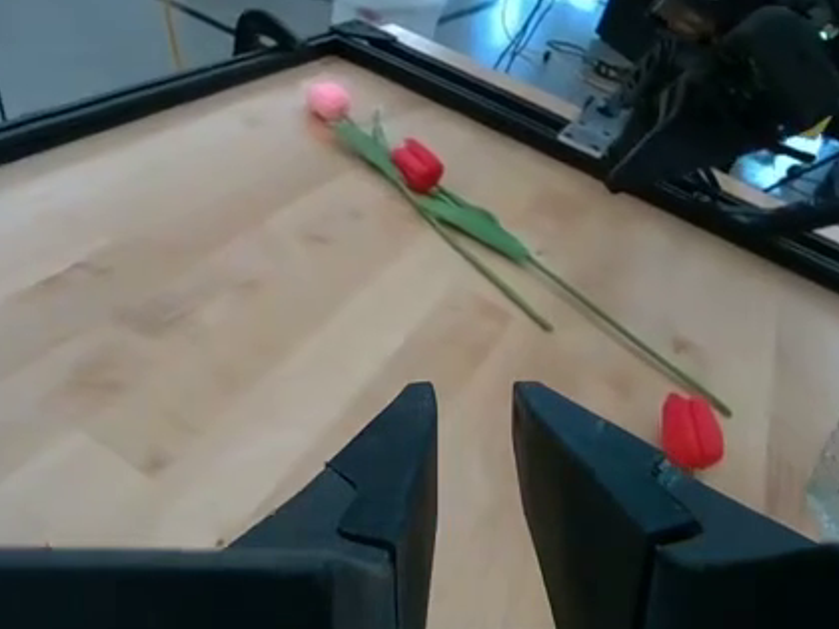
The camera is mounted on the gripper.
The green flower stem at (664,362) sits 39.9 centimeters from the gripper's fingertips.
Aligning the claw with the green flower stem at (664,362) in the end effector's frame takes 17.3 centimeters right and 14.2 centimeters down.
